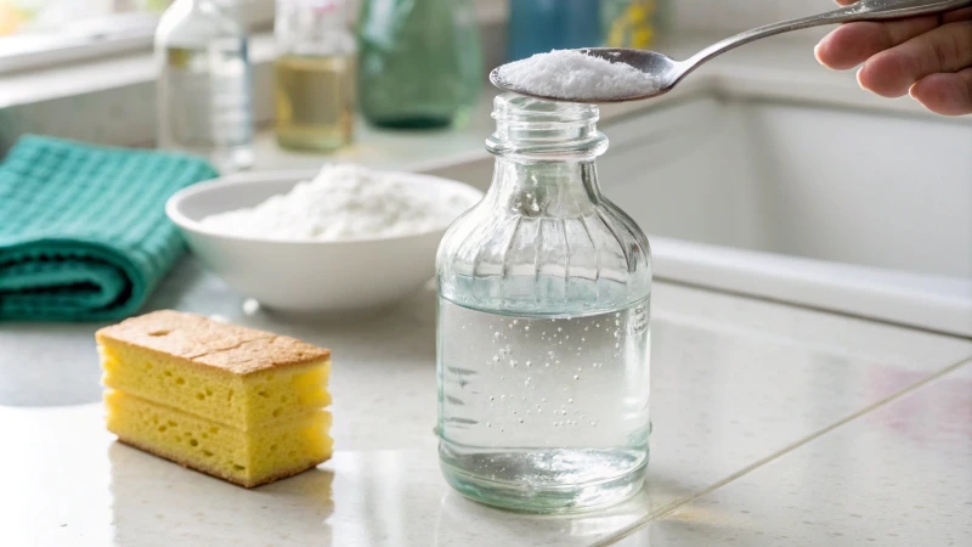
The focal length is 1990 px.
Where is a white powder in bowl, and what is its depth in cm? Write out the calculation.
Pixel: (343, 208)
Opposite edges: (202, 220), (467, 201)
Size in pixels = √((467 - 202)² + (220 - 201)²) = 266 px
Real size ≈ 11.4 cm
Depth = focal length · real size / size in pixels = 1990 · 11.4 / 266 = 85.3 cm
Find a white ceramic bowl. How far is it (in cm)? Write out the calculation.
Pixel: (309, 259)
Opposite edges: (170, 218), (433, 264)
Size in pixels = √((433 - 170)² + (264 - 218)²) = 267 px
Real size ≈ 11.2 cm
Depth = focal length · real size / size in pixels = 1990 · 11.2 / 267 = 83.5 cm
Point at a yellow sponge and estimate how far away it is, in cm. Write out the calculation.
Pixel: (218, 395)
Opposite edges: (103, 361), (329, 427)
Size in pixels = √((329 - 103)² + (427 - 361)²) = 235 px
Real size ≈ 8.3 cm
Depth = focal length · real size / size in pixels = 1990 · 8.3 / 235 = 70.3 cm
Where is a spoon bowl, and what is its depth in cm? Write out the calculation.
Pixel: (614, 55)
Opposite edges: (490, 82), (679, 67)
Size in pixels = √((679 - 490)² + (82 - 67)²) = 190 px
Real size ≈ 6.6 cm
Depth = focal length · real size / size in pixels = 1990 · 6.6 / 190 = 69.1 cm
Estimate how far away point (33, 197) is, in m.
0.94
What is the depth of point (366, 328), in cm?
86.5
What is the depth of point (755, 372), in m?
0.81
